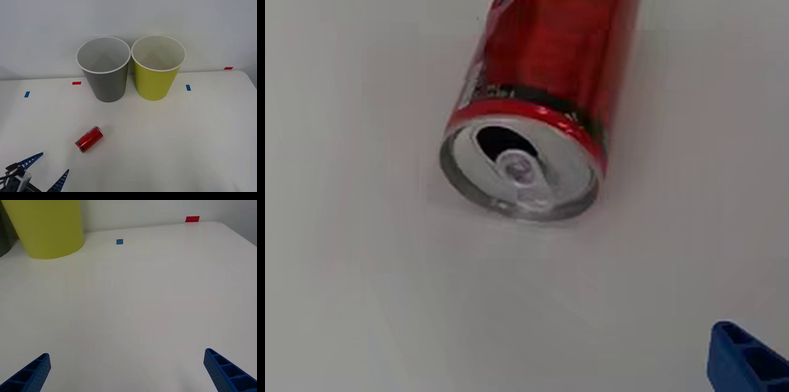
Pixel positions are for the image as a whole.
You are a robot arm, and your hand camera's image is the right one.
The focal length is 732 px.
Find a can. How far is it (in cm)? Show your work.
Location: (546, 49)
Edge pixels: (476, 51), (620, 87)
Span in pixels = sqrt((620 - 476)^2 + (87 - 51)^2) = 148 px
Real span ≈ 4.8 cm
Distance = focal length * real span / span in pixels = 732 * 4.8 / 148 = 23.7 cm
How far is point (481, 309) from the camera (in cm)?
22.8
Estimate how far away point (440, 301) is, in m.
0.232
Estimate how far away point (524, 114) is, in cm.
21.2
